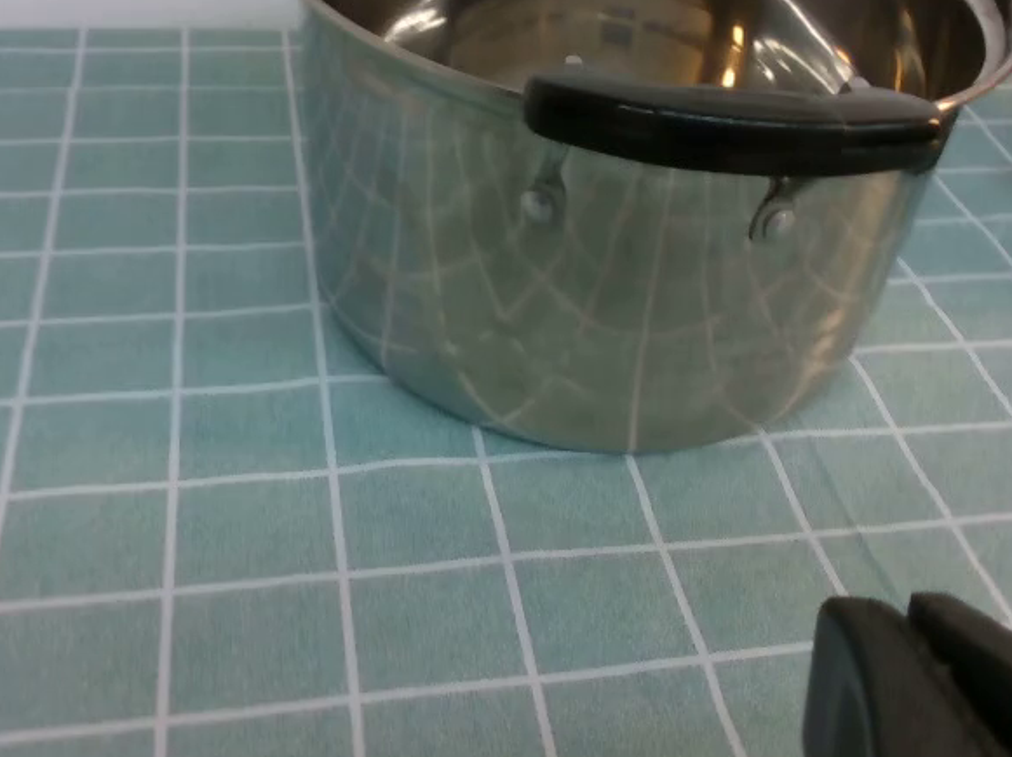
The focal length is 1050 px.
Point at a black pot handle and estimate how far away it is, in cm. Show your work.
Location: (692, 127)
Opposite edges: (525, 111), (942, 140)
Size in the image = √((942 − 525)² + (140 − 111)²) = 418 px
True size ≈ 6.8 cm
Distance = focal length × true size / size in the image = 1050 × 6.8 / 418 = 17.1 cm
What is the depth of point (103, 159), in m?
0.348
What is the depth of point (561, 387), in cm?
25.2
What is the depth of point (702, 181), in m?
0.202
